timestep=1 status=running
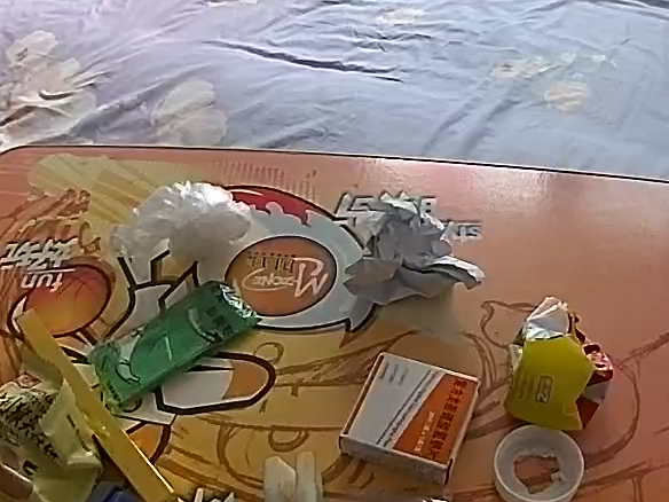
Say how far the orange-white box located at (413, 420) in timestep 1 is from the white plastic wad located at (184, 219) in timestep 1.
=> ~174 millimeters
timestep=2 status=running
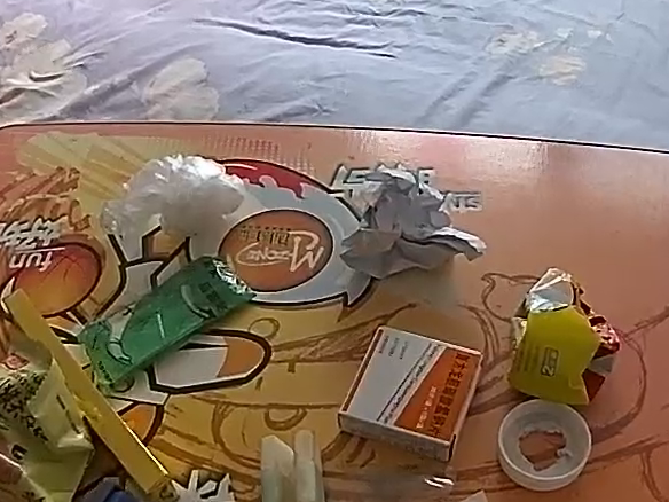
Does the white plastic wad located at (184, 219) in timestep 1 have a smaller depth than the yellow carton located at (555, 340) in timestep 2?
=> no
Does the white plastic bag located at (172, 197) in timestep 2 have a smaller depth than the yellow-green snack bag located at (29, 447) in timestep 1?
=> no
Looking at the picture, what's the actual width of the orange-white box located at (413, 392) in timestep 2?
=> ~50 millimeters
